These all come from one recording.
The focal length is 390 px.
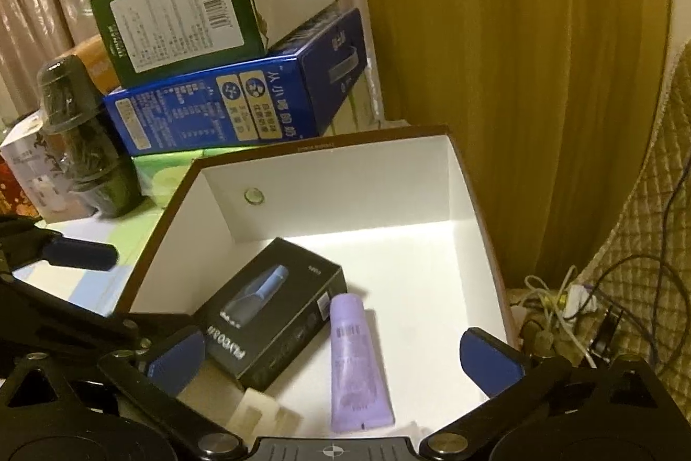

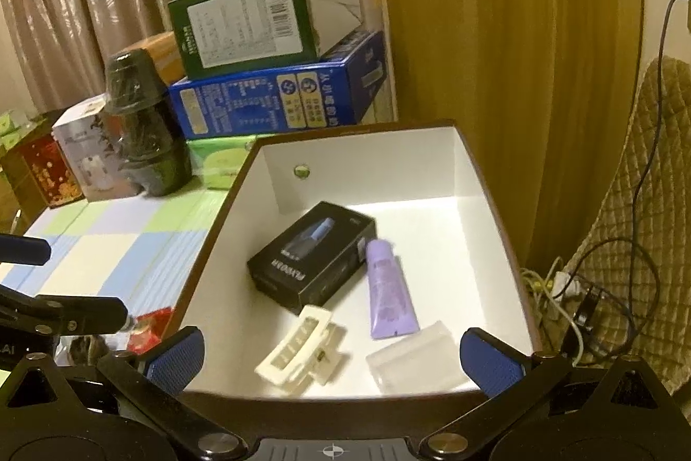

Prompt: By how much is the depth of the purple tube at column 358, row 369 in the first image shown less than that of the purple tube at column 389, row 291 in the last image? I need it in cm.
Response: 10.1 centimetres

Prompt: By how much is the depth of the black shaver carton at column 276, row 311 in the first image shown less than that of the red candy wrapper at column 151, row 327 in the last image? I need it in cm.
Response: 8.3 centimetres

